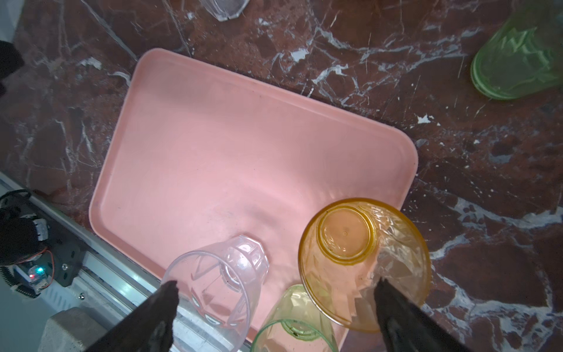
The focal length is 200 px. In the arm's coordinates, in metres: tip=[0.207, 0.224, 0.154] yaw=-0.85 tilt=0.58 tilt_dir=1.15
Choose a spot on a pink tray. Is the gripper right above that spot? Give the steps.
Pink tray: pixel (231, 155)
Spot straight below the gripper: (304, 230)
Gap right in the picture: about -0.093 m
Gap up in the picture: about 0.085 m
Picture right, in the arm's axes = (cos(yaw), sin(yaw)) = (cos(-0.85), sin(-0.85)) = (0.660, -0.751)
Picture up, in the arm's axes = (-sin(yaw), cos(yaw)) = (0.751, 0.660)
Move = gap right * picture right + gap up * picture up = -0.093 * (0.660, -0.751) + 0.085 * (0.751, 0.660) = (0.002, 0.126) m
Goal = tip + move = (0.207, 0.224) + (0.002, 0.126) = (0.209, 0.350) m
Distance to move = sqrt(0.002^2 + 0.126^2) = 0.126 m
Lined up (within 0.02 m)? 0.126 >= 0.02, so no
